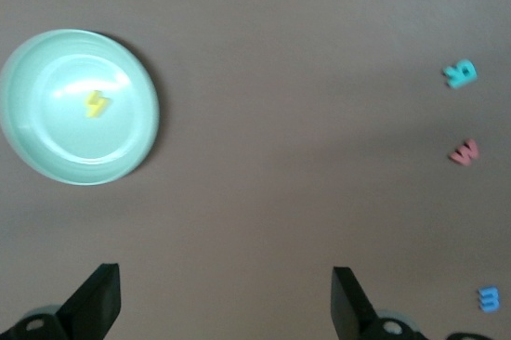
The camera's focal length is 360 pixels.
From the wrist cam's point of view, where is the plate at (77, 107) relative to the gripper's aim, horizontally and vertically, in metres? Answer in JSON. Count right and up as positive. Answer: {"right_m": -0.217, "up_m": 0.088}
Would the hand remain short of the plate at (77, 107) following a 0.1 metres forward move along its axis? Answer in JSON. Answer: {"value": true}
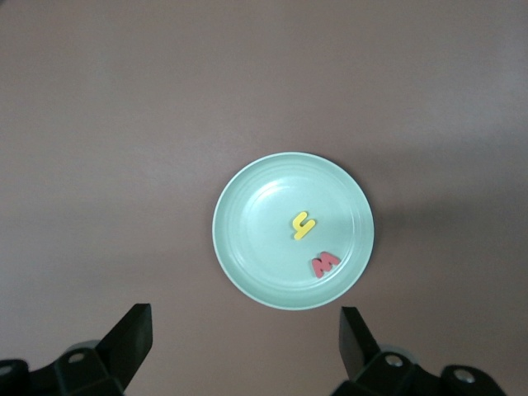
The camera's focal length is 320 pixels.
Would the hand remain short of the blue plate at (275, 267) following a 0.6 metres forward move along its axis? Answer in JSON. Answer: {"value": false}
